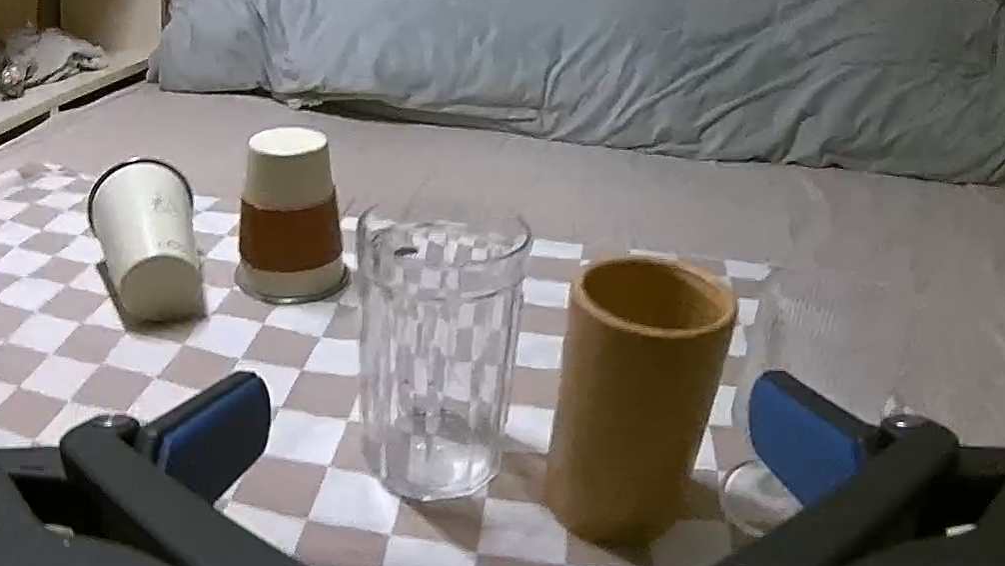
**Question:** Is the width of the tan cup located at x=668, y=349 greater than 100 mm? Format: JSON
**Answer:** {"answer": false}

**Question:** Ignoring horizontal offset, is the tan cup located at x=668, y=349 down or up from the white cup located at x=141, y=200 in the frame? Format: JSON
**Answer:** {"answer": "down"}

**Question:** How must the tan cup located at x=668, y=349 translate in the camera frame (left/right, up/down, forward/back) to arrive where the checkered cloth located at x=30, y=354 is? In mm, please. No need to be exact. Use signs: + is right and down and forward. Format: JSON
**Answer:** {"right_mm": -363, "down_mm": 41, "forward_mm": 110}

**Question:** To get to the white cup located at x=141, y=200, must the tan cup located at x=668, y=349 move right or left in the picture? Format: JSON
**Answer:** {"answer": "left"}

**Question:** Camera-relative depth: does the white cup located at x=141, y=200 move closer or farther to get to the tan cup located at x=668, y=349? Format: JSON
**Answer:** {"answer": "closer"}

